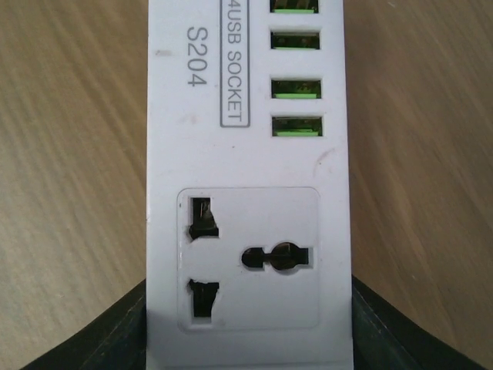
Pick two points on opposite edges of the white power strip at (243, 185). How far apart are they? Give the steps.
Real span ~ 4.9 cm
Endpoints: (147, 185), (347, 185)
Span in the image = 347 - 147 = 200 px
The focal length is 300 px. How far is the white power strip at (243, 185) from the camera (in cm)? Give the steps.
Depth = focal length * real span / span in the image = 300 * 4.9 / 200 = 7.3 cm
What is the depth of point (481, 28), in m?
0.11
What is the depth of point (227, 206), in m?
0.07
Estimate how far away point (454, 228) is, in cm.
10.5
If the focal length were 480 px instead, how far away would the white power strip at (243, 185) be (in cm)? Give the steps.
Depth = focal length * real span / span in the image = 480 * 4.9 / 200 = 11.8 cm
